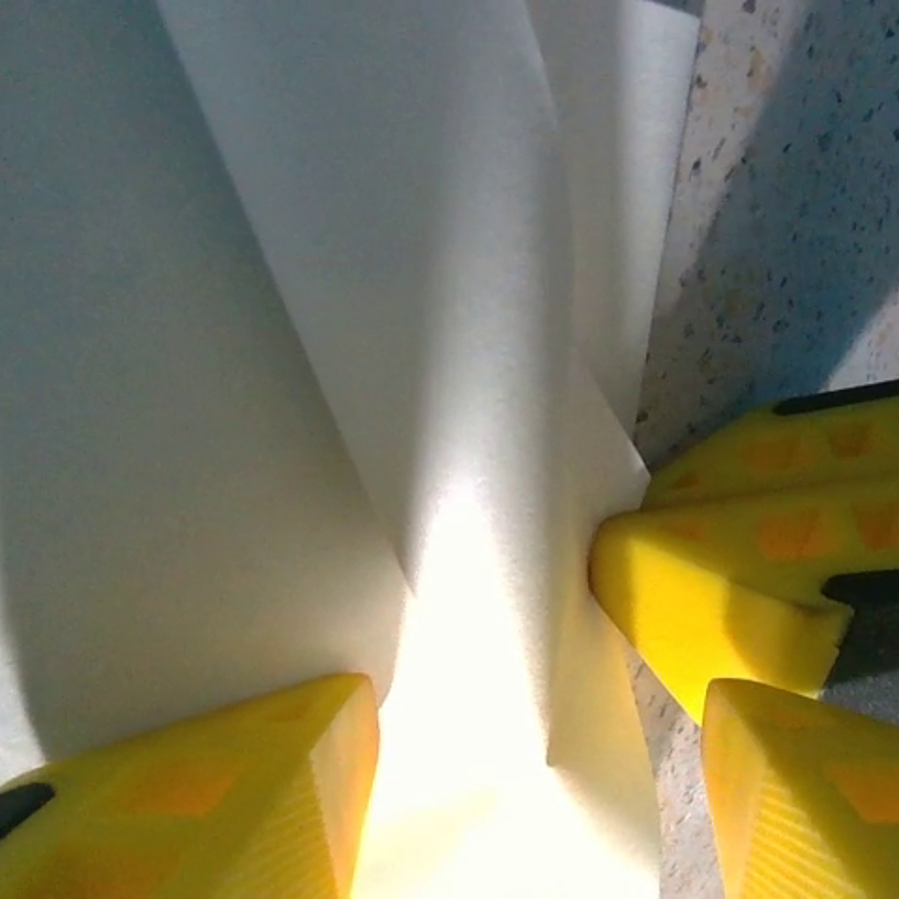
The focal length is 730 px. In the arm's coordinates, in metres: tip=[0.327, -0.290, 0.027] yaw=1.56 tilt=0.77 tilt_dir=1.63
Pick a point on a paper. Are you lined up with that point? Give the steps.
Paper: at (386, 135)
Where the gripper would land, going straight down: (477, 670)
Error right in the image ~ -0.007 m
Error up in the image ~ 0.069 m
Image right, in the arm's axes = (cos(yaw), sin(yaw)) = (cos(1.56), sin(1.56)) = (0.011, 1.000)
Image up, in the arm's axes = (-sin(yaw), cos(yaw)) = (-1.000, 0.011)
Move = error right * image right + error up * image up = -0.007 * (0.011, 1.000) + 0.069 * (-1.000, 0.011) = (-0.069, -0.006) m
Target = tip + move = (0.327, -0.290) + (-0.069, -0.006) = (0.258, -0.296) m
Length of the move = sqrt((-0.069)**2 + (-0.006)**2) = 0.069 m
Lined up (within 0.02 m)? 0.069 >= 0.02, so no
